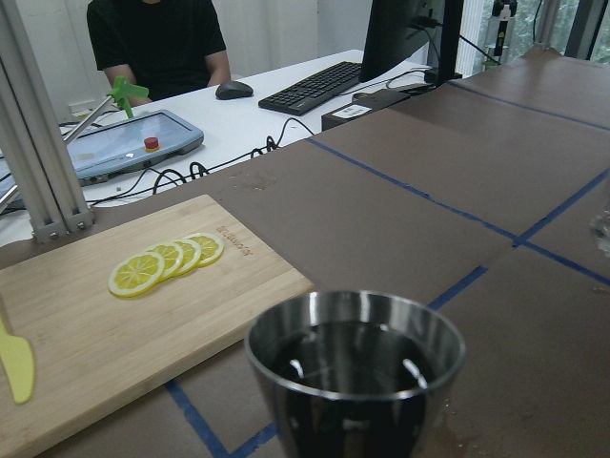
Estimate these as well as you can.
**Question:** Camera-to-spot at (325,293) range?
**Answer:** 128 mm

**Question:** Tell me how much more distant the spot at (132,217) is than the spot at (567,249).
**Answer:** 76 mm

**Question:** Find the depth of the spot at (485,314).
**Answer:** 423 mm

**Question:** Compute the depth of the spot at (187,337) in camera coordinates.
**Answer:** 391 mm

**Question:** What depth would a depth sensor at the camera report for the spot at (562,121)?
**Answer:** 790 mm

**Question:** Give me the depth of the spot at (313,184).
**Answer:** 638 mm

